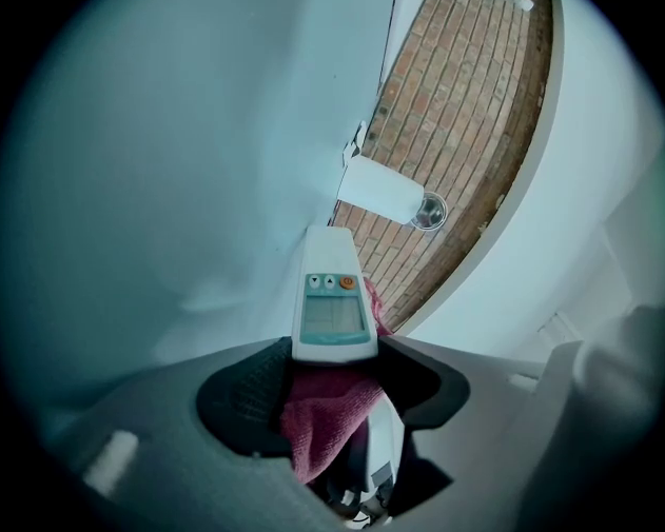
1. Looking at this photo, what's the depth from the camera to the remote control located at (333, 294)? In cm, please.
about 10.8cm
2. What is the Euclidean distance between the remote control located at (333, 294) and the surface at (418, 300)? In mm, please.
about 945mm
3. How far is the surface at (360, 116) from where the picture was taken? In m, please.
about 0.216m
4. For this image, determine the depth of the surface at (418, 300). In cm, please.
about 87.6cm
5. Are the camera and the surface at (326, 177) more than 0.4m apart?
no
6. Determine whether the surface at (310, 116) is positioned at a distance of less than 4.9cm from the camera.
no
